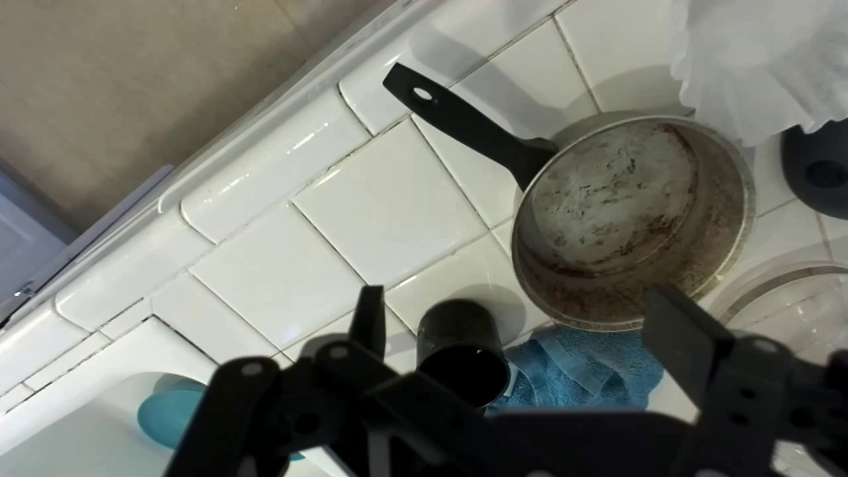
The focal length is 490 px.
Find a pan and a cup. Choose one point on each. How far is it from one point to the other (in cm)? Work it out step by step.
Pan: at (617, 199), depth ≈ 36.6 cm
Cup: at (459, 324), depth ≈ 38.4 cm
Difference across the image ≈ 15.2 cm
Depth difference = 38.4 - 36.6 = 1.8 cm
Straight-line distance = √(difference across the image² + depth difference²) = √(15.2² + 1.8²) = 15.3 cm
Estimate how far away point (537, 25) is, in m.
0.307
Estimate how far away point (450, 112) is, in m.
0.280
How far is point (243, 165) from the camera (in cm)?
34.9
